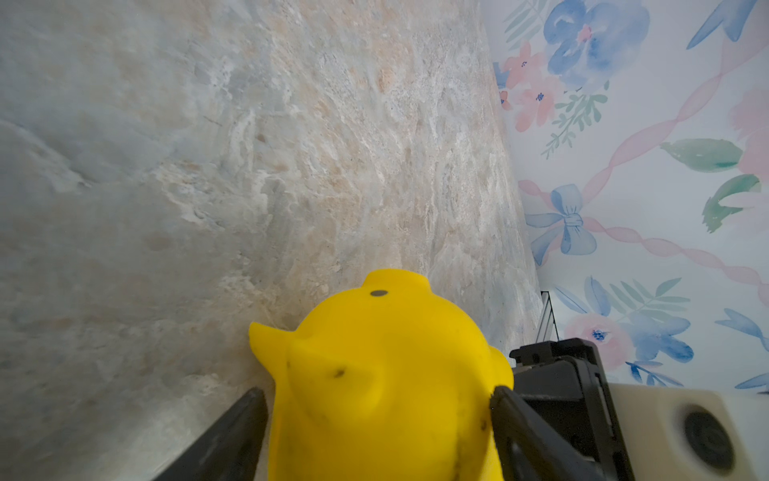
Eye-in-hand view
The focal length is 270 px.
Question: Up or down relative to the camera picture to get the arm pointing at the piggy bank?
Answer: up

